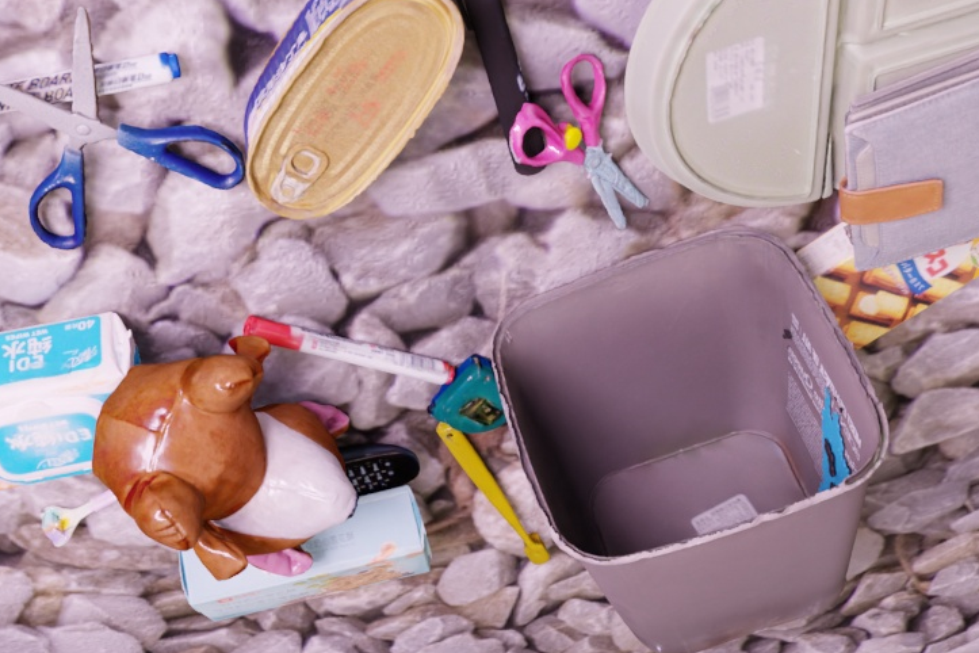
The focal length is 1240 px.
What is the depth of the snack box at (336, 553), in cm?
89.7
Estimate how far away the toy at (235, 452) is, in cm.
74.9
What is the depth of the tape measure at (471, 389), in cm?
84.0
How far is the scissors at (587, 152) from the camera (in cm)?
70.6
